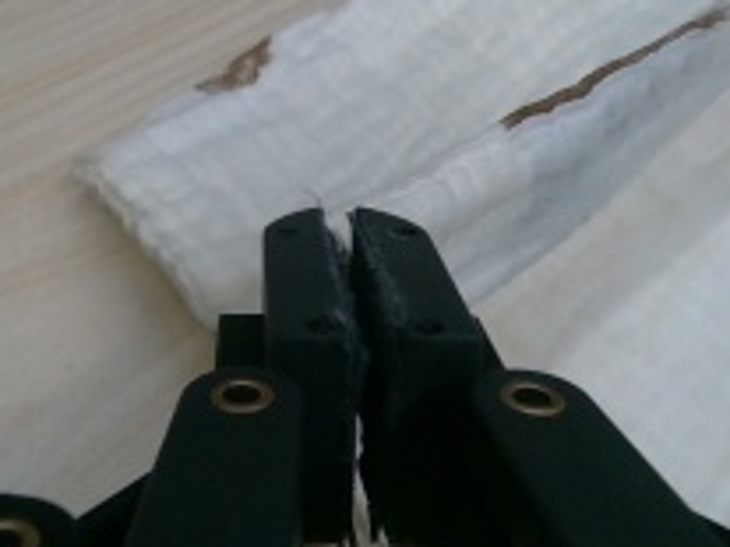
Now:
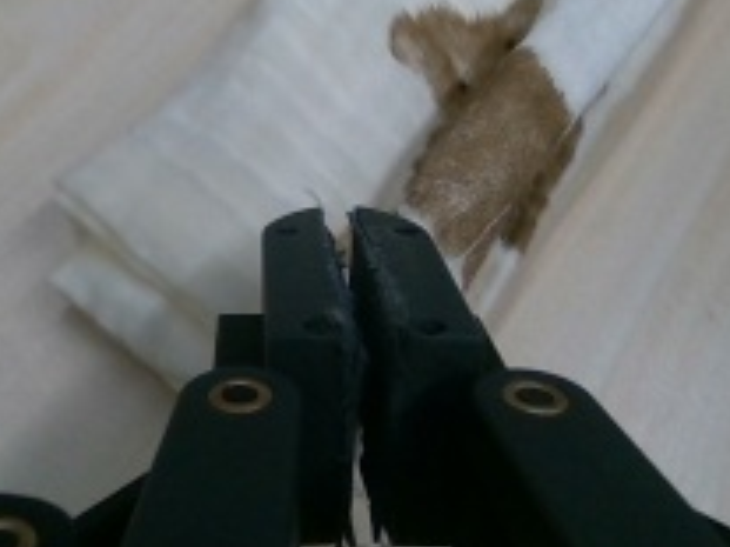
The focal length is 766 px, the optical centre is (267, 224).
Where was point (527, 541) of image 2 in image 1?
on the gripper
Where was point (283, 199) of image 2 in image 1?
hidden
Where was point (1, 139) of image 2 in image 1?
hidden
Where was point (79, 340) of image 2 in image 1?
hidden
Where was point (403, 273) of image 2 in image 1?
on the gripper
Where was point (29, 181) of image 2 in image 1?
hidden
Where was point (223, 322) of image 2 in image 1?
on the gripper
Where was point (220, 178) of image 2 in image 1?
hidden
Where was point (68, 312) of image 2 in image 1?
hidden
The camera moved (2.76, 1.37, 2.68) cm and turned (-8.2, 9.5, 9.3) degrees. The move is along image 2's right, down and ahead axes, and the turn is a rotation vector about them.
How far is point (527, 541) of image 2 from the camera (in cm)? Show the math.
Match in image 1: it moves with the camera, so can't triangulate
Estimated depth ≈ 5.9 cm
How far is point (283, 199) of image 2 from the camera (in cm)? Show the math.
Match in image 1: hidden, so can't triangulate
Estimated depth ≈ 13.4 cm
